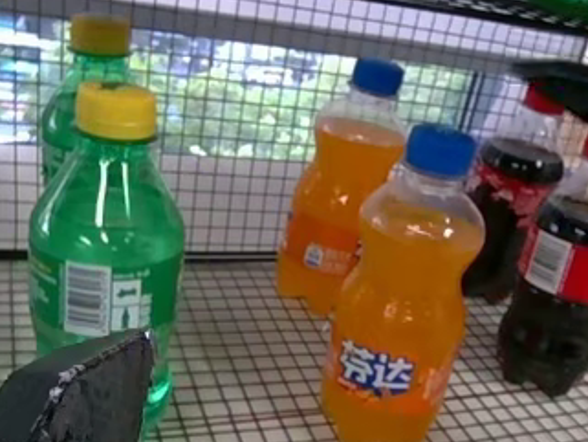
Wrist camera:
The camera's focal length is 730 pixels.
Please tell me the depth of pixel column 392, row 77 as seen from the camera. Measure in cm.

41.0cm.

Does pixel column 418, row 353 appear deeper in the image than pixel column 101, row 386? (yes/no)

Yes.

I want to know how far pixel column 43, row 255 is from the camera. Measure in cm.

27.3cm.

